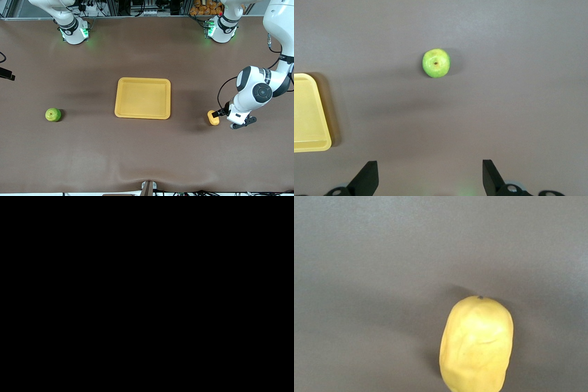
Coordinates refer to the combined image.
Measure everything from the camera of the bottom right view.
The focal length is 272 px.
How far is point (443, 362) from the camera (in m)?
0.21
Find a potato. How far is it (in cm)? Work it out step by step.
Pixel: (477, 348)
Edges: (440, 342), (510, 357)
Size in pixels = sqrt((510 - 440)^2 + (357 - 342)^2) = 72 px
Actual size: about 5.5 cm
Depth = focal length * actual size / size in pixels = 272 * 5.5 / 72 = 20.8 cm
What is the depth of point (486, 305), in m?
0.20
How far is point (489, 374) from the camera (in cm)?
20.4
